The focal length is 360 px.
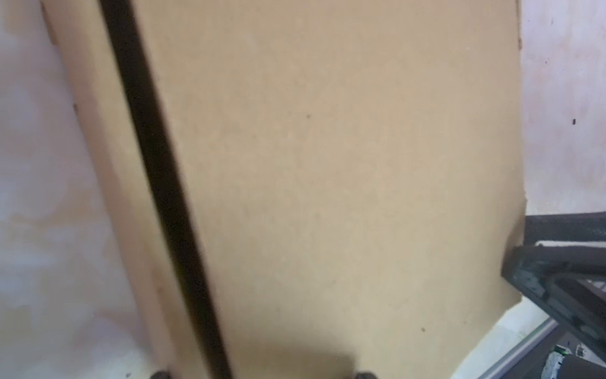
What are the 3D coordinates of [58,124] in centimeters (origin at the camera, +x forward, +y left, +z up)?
(9.4, 6.8, 1.7)

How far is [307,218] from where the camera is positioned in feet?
0.279

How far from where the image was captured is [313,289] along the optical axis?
90 mm

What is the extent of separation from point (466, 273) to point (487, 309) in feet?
0.085

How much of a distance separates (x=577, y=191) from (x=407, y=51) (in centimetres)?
40.9

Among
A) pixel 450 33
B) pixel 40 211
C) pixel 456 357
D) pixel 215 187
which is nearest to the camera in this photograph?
pixel 215 187

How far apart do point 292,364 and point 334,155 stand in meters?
0.048

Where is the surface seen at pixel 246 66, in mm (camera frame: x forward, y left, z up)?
(67, 11, 22)

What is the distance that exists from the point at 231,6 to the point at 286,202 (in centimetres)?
3.8

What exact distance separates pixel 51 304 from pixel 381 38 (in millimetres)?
114

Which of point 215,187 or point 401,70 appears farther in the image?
point 401,70

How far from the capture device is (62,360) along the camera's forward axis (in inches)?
3.99

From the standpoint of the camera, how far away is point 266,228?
0.258 feet

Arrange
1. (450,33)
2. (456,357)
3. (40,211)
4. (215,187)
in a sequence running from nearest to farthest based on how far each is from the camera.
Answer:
1. (215,187)
2. (40,211)
3. (450,33)
4. (456,357)

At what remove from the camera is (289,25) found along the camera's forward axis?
2.88 inches

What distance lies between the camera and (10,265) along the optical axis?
0.090 m

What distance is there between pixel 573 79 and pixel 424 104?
345mm

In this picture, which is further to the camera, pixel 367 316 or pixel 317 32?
pixel 367 316

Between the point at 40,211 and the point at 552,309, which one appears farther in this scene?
the point at 552,309

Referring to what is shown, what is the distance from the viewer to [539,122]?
328mm

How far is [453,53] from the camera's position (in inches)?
4.64

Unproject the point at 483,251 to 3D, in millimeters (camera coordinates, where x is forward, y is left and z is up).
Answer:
(150, -68, -22)

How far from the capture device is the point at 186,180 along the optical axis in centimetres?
6.5
